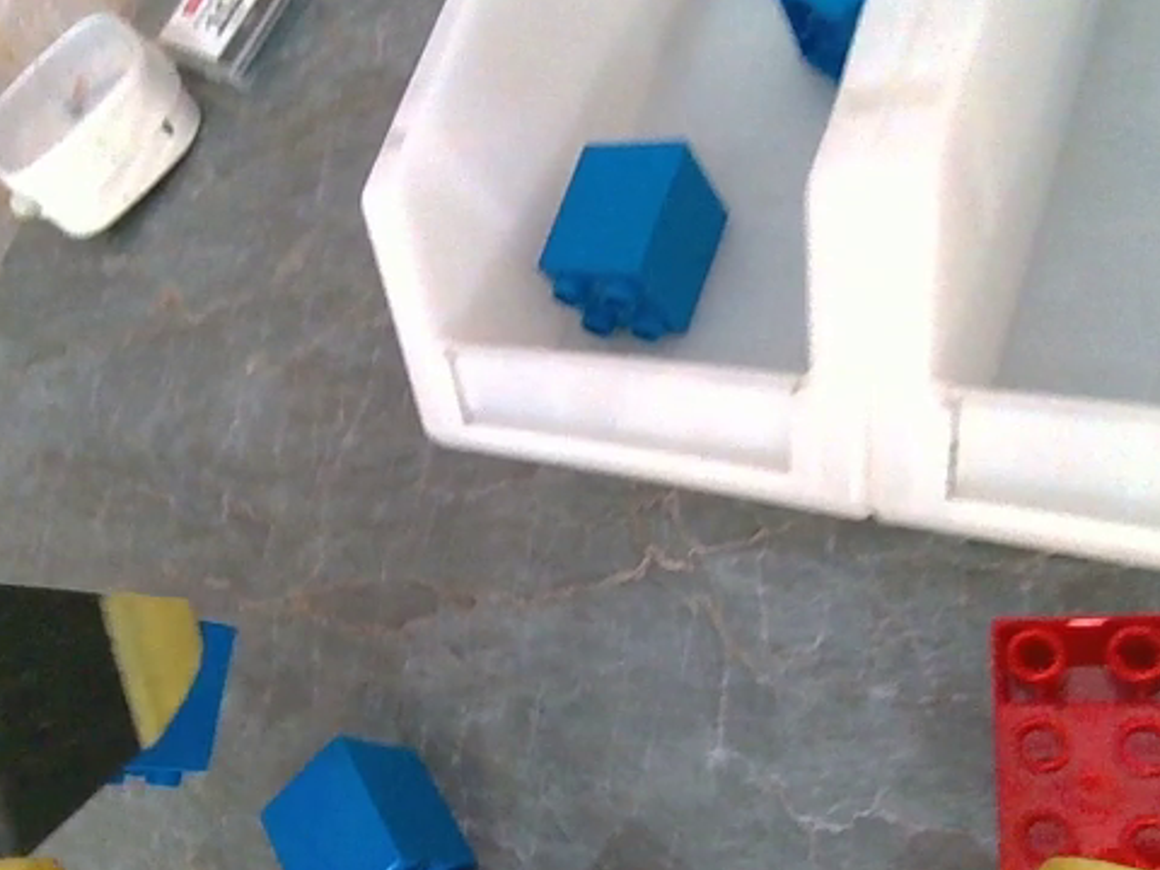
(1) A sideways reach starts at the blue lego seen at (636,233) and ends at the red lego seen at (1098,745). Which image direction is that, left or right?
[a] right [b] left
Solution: [a]
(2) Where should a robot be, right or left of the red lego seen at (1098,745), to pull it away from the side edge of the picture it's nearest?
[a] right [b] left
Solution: [b]
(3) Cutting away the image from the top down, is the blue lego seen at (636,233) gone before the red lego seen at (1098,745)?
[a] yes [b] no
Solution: [a]
